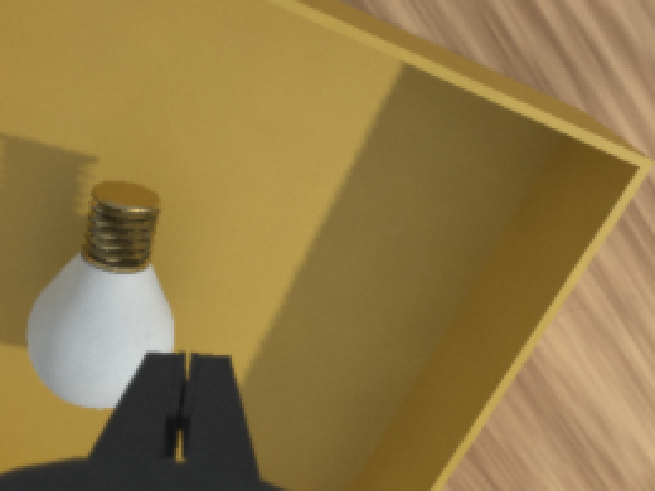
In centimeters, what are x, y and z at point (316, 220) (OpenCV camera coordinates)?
(-0.5, -1.0, 33.2)

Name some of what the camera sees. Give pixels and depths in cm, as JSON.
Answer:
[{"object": "bulb", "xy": [104, 303], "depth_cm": 29.0}, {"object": "bin", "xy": [260, 159], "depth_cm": 32.1}]

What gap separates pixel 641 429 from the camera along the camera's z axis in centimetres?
38.2

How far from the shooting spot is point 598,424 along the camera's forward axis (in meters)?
0.380

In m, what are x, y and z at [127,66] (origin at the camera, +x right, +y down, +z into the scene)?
(-0.075, -0.067, 0.303)

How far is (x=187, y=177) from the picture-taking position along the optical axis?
1.056ft

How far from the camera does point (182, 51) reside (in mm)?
303

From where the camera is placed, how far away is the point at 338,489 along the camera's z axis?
15.10 inches

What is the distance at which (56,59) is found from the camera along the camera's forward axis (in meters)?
0.301

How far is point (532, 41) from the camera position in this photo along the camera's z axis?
0.313 m

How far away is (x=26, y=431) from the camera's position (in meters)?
0.363
